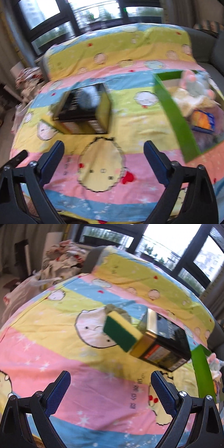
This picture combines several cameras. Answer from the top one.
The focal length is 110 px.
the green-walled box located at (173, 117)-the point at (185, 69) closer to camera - The green-walled box located at (173, 117)
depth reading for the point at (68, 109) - 25.8 cm
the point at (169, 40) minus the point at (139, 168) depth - 23.6 cm
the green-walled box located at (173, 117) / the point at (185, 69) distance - 36.3 cm
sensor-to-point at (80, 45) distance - 52.4 cm
